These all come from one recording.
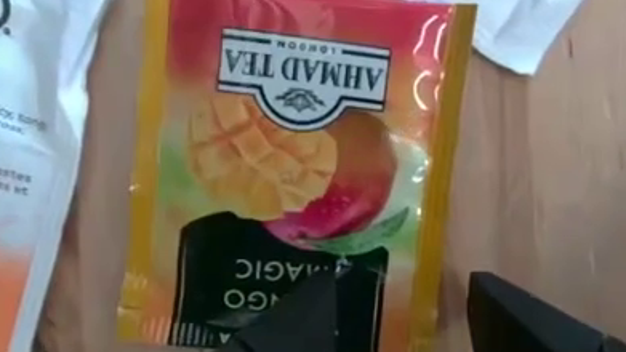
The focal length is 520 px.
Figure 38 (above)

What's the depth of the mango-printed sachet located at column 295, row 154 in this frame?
10.1 centimetres

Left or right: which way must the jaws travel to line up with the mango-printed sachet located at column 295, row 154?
Left

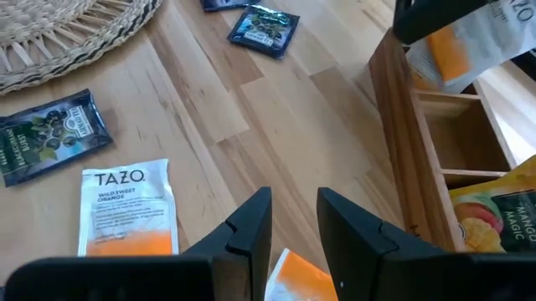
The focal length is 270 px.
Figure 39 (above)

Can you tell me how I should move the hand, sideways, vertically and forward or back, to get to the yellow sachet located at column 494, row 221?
14.8 centimetres right, 6.1 centimetres down and 6.9 centimetres forward

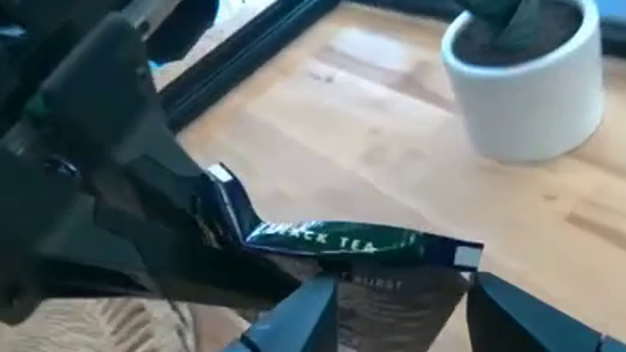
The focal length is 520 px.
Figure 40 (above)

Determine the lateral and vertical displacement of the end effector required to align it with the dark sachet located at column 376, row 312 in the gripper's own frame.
0.8 centimetres left and 1.0 centimetres down

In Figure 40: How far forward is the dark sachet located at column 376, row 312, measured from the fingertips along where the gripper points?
0.8 centimetres

